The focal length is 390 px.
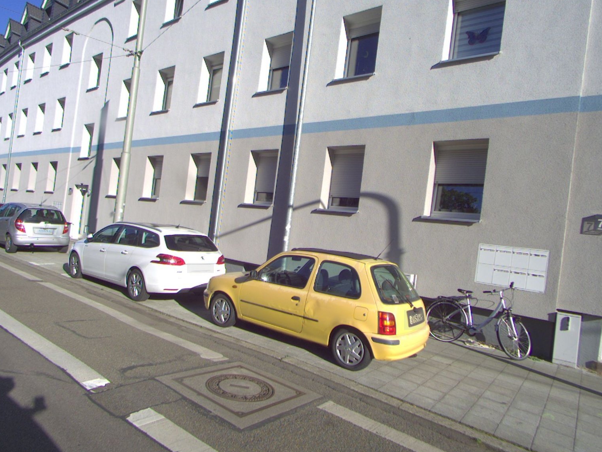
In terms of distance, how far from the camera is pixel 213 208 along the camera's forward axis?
1172 centimetres

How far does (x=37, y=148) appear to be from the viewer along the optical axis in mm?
20498

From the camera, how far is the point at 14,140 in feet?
74.8

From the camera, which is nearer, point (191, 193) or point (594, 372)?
point (594, 372)

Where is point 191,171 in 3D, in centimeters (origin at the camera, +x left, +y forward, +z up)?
(357, 1271, 172)

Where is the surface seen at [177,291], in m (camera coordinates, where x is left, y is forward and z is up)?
(2.29, 7.11, -1.16)

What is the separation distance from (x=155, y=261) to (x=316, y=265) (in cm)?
342

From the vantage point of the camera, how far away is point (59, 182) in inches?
730

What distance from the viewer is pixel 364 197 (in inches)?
349

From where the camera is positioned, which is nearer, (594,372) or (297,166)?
(594,372)

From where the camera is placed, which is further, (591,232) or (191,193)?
(191,193)

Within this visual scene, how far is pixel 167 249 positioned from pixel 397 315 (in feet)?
14.6

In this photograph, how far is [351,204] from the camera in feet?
31.8

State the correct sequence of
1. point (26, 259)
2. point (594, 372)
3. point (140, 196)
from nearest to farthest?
point (594, 372) → point (26, 259) → point (140, 196)

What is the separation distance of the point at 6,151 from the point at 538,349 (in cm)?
2872

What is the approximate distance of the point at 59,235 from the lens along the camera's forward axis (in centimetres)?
1272

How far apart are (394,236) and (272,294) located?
364 centimetres

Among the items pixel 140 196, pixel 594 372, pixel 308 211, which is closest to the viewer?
pixel 594 372

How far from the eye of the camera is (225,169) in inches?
454

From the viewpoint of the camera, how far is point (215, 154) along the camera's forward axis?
11862mm

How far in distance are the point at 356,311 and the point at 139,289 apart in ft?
14.7

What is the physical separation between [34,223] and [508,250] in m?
13.2

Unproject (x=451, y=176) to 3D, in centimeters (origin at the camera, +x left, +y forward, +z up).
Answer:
(-306, 819, 96)
